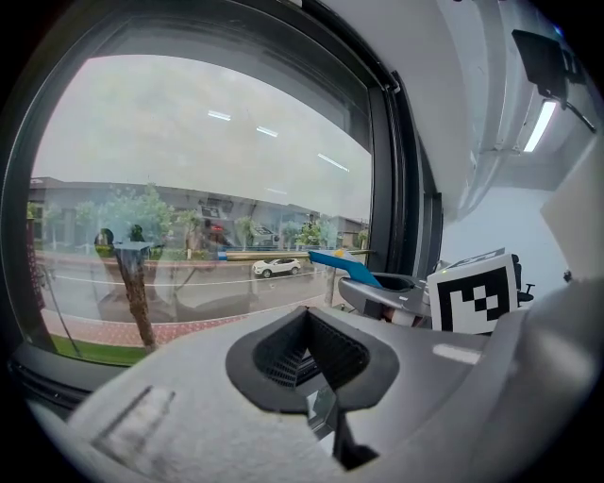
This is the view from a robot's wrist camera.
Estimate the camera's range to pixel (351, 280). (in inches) About 6.9 in.
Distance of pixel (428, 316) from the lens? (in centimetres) About 8.5 cm.
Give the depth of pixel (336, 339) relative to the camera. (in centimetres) About 7.1 cm.
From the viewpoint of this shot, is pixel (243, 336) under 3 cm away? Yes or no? No.
